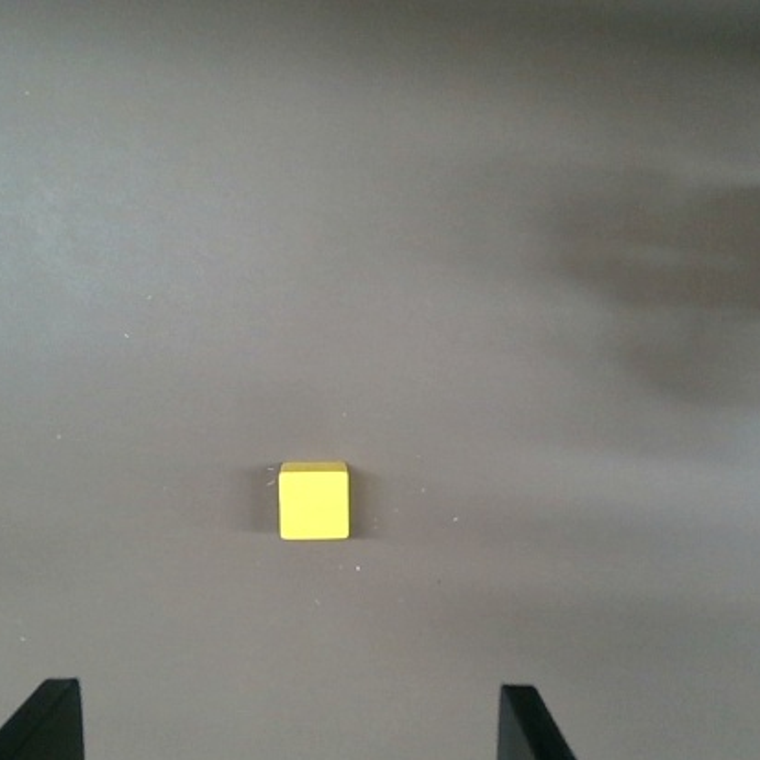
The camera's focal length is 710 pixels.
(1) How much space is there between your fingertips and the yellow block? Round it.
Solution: 14 inches
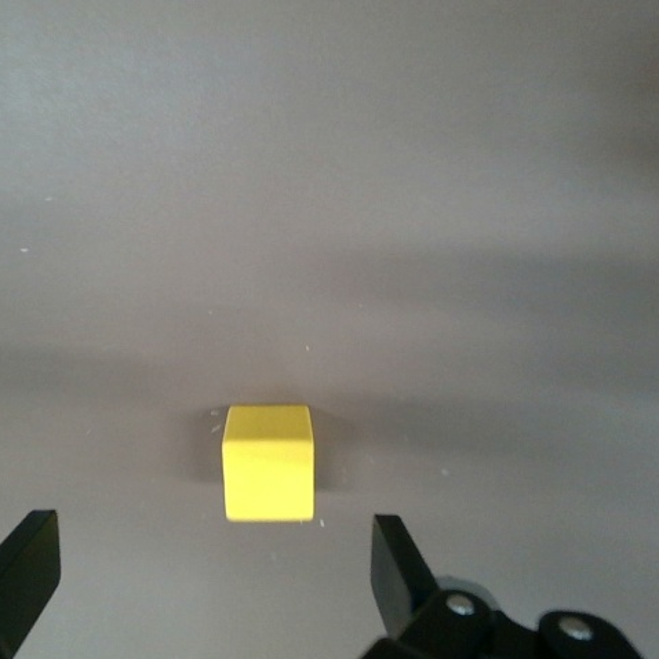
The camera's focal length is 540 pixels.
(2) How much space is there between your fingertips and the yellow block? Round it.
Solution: 5 inches
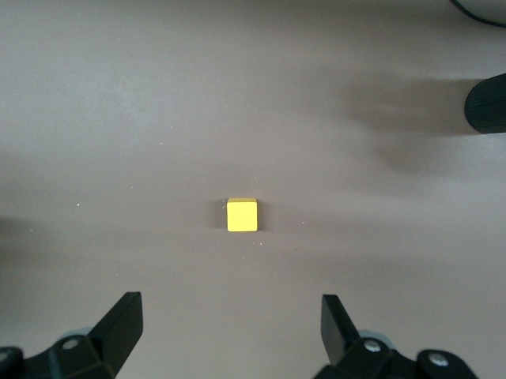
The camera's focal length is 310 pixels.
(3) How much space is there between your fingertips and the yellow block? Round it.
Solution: 14 inches
